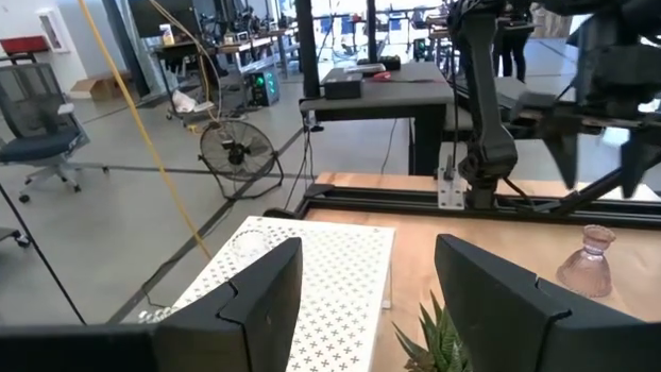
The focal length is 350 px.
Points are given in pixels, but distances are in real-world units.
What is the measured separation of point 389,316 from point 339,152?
2762 mm

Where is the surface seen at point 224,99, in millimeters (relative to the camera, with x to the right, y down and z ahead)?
(-1424, -1169, 4652)

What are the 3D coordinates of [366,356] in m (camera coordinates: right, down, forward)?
(0.031, 0.148, 0.296)

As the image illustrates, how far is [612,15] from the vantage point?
14.22 inches

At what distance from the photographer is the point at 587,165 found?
2.62 meters

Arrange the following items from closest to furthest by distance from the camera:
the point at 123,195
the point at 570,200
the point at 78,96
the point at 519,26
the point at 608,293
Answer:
the point at 608,293
the point at 570,200
the point at 123,195
the point at 519,26
the point at 78,96

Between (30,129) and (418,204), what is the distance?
3.60m

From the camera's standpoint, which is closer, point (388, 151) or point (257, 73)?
point (388, 151)

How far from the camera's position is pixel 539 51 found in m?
5.29

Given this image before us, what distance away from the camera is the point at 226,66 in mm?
4715

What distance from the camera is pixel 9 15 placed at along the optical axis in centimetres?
491.9

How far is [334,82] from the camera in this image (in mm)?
1030

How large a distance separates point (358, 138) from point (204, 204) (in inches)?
64.38

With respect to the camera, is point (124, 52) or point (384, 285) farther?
point (124, 52)

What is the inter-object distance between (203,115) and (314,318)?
4.56 meters

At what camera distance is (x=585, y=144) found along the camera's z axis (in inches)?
116.67

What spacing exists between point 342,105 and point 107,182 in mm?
2891

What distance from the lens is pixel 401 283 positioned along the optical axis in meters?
0.56

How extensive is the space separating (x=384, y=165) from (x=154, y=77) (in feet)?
14.15

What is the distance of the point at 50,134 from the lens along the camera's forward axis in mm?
2992

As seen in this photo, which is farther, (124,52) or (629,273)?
(124,52)

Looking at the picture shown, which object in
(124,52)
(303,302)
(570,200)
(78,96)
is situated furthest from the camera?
(78,96)

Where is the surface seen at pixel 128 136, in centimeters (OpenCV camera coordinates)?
(-244.2, -59.7, 415.3)
